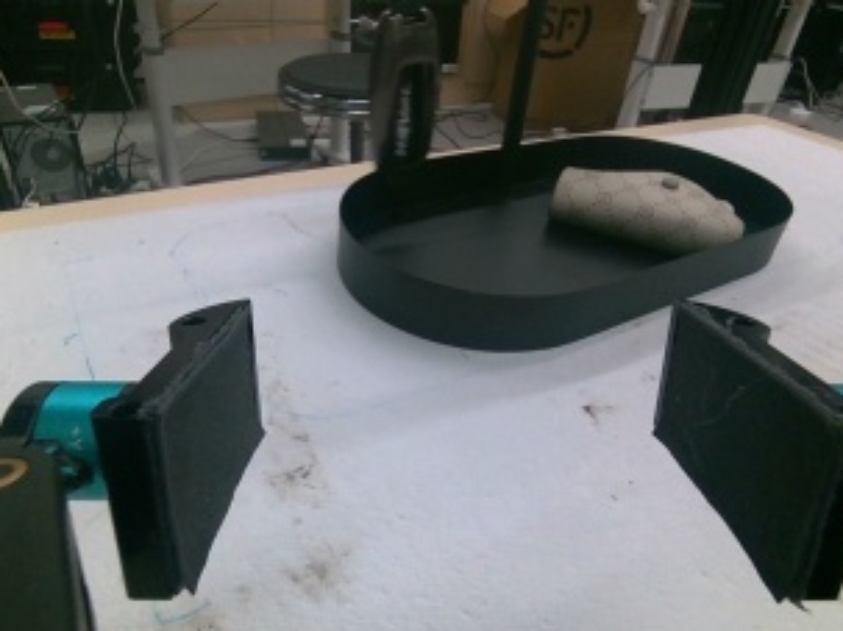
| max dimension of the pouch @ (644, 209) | 10cm. |
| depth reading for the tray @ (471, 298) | 26cm. |
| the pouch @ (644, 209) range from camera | 35cm. |
